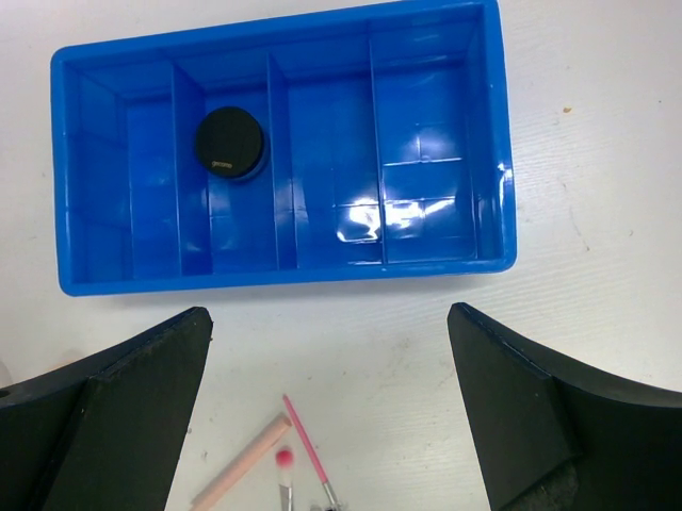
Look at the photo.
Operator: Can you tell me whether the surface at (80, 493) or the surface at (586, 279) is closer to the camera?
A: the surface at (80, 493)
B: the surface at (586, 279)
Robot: A
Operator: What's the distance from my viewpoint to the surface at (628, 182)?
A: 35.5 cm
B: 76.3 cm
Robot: A
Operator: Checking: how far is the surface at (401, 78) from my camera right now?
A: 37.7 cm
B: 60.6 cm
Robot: A
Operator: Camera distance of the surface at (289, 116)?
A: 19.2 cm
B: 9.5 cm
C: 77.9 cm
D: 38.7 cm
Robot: D
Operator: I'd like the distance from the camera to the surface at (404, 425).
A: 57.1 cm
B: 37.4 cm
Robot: B
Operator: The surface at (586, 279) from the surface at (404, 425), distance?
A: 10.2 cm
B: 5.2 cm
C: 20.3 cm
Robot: C
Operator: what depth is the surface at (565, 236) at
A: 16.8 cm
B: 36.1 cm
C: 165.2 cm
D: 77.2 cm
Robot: B
